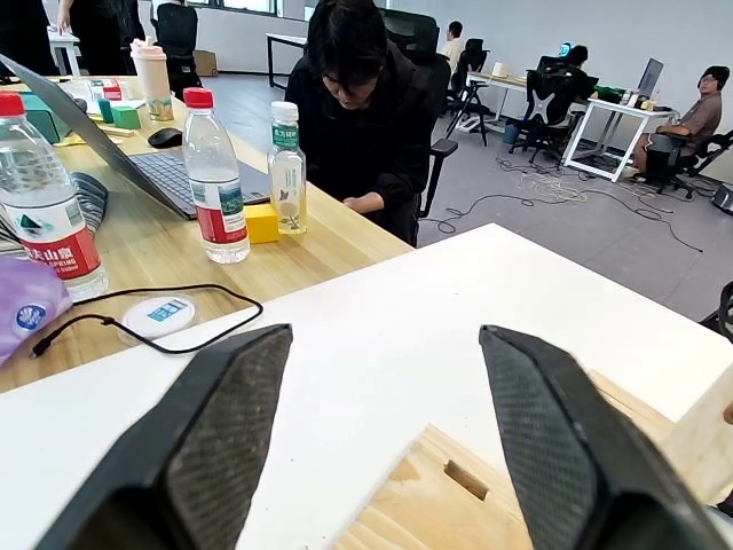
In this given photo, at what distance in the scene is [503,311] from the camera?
50.1 centimetres

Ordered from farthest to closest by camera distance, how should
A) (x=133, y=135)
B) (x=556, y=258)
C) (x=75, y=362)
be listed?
(x=133, y=135)
(x=556, y=258)
(x=75, y=362)

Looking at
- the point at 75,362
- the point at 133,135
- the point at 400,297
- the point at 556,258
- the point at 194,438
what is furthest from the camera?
the point at 133,135

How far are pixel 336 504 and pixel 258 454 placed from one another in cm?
23.2

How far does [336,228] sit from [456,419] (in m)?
0.445

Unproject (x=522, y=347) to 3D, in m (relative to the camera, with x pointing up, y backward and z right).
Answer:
(-0.010, -0.077, 0.032)

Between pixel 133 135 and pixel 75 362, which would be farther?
pixel 133 135

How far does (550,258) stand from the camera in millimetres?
643

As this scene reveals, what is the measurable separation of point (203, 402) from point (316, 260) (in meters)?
0.524

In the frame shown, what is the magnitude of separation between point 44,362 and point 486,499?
0.439m

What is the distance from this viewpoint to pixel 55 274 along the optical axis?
383 millimetres

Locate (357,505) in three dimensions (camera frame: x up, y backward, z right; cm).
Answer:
(-16.1, -27.6, -1.7)

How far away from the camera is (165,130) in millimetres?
932

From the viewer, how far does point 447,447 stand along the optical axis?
29.8cm

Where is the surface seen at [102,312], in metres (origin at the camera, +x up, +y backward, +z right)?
(-0.011, -0.415, -0.329)

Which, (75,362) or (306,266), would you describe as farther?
(306,266)

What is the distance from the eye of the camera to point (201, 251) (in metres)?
0.550

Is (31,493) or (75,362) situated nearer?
(31,493)

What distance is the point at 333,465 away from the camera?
0.976 ft

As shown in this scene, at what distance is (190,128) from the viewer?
1.401 feet

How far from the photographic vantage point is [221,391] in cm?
6.5

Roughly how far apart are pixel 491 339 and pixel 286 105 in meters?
0.552

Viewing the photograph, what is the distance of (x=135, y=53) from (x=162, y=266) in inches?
34.62
